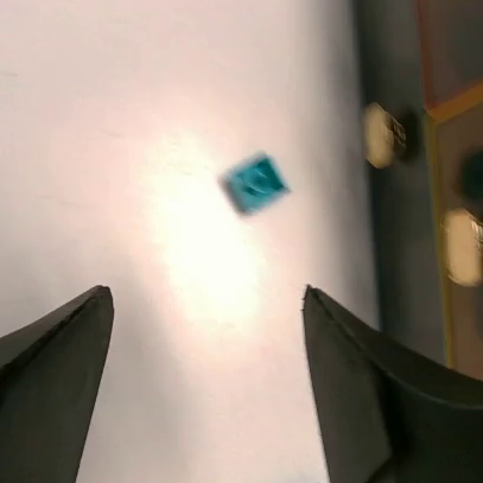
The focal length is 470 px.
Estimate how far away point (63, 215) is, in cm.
32.0
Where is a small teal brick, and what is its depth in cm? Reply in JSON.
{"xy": [254, 183], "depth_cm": 33.2}
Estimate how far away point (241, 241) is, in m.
0.344
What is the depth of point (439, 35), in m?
0.270
